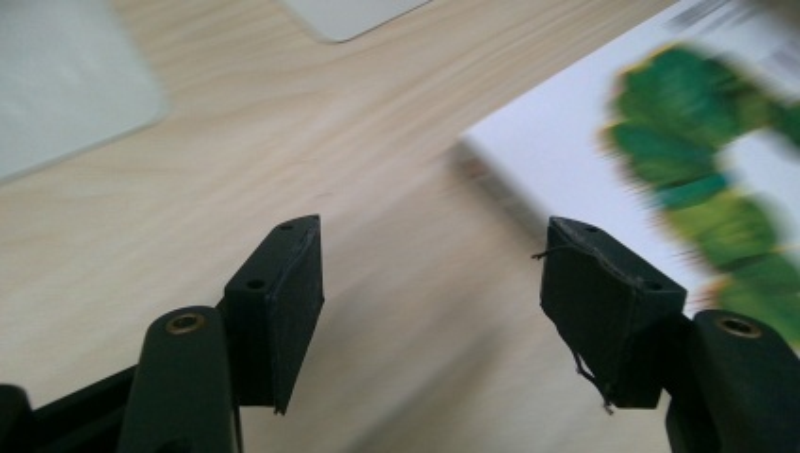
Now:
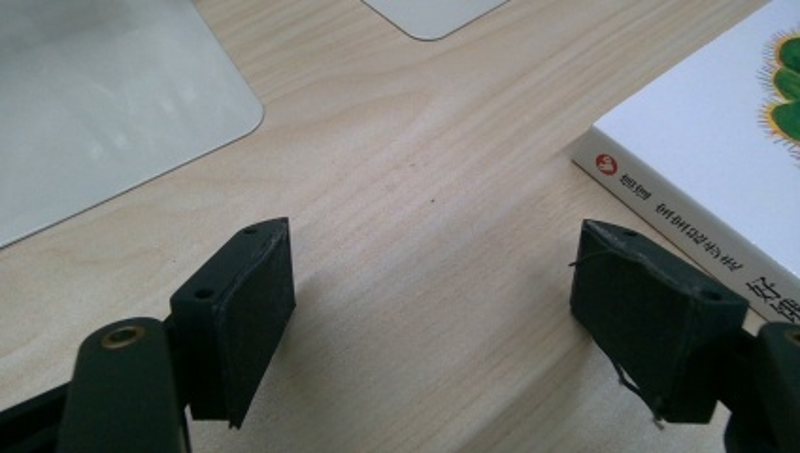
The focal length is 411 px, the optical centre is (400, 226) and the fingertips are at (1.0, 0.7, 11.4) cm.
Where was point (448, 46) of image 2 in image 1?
[350, 50]
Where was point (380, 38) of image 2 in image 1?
[287, 37]
